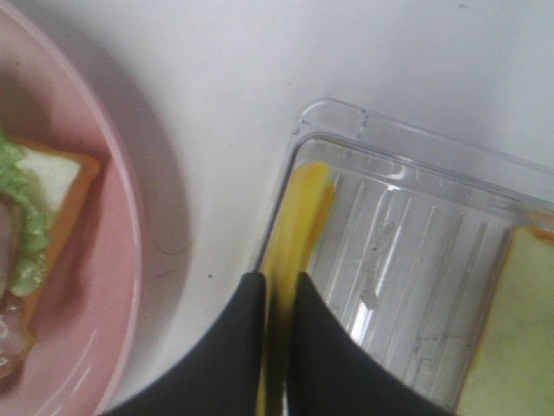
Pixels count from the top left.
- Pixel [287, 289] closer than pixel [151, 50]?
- yep
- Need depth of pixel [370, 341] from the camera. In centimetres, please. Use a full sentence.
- From where the picture was taken, pixel [370, 341] is about 19.0 cm away.
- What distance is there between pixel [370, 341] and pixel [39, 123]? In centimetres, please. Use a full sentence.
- Taking depth into account, pixel [370, 341] and pixel [39, 123] are 16.1 cm apart.
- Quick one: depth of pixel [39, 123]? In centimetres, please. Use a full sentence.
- From the lens, pixel [39, 123] is about 16.4 cm away.
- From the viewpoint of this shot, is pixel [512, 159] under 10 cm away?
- nope
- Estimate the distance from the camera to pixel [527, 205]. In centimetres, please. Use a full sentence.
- From the lens, pixel [527, 205] is about 18.8 cm away.
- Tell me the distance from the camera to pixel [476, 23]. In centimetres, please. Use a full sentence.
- As far as I can tell, pixel [476, 23] is 18.1 cm from the camera.
